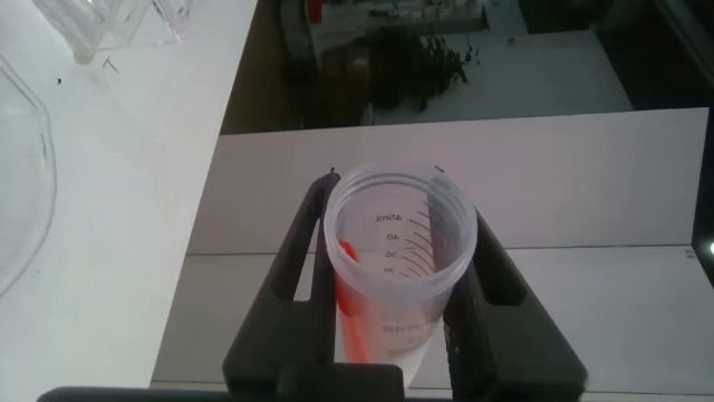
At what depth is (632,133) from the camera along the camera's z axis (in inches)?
41.03

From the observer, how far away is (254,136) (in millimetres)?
1162

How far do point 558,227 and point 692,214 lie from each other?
393mm

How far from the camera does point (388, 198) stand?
0.351ft

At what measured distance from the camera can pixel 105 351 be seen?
23.9 cm

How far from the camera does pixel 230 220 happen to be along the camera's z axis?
47.59 inches

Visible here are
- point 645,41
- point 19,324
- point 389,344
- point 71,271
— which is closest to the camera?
point 389,344

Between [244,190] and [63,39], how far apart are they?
0.985 metres

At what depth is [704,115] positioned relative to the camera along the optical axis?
3.328ft

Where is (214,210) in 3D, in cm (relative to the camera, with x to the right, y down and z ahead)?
(-46.6, 1.8, 120.8)

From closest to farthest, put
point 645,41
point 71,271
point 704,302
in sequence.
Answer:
point 71,271
point 704,302
point 645,41

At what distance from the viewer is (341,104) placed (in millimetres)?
3442

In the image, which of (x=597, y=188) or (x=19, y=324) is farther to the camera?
(x=597, y=188)

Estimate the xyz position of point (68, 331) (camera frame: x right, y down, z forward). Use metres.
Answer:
(-0.171, 0.075, 0.214)

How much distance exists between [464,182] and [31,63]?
3.425 ft

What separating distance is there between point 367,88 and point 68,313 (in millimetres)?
3382

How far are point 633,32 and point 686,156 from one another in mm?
3755

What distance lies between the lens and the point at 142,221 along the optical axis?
28.1 centimetres

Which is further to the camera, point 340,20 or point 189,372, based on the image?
point 340,20

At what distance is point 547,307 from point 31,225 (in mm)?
1161

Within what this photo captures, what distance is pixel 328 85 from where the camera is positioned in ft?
11.063

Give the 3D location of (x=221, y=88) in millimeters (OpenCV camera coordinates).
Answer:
(-155, -136, 421)

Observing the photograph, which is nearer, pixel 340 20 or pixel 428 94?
pixel 340 20
